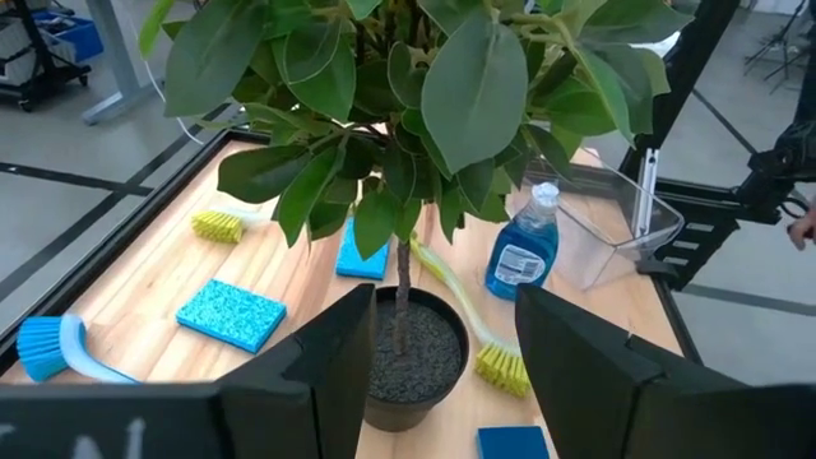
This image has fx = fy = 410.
Operator: An arm moving in from the image's left side grabs the first object it reaches horizontally. Which is it, the small blue bottle at pixel (525, 249) or the blue sponge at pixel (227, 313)?
[A] the small blue bottle [B] the blue sponge
Robot: B
Operator: If a wiper moved leftward across the whole photo, which would it pass later, the blue sponge or the small blue bottle at pixel (525, 249)?
[A] the blue sponge [B] the small blue bottle
Robot: A
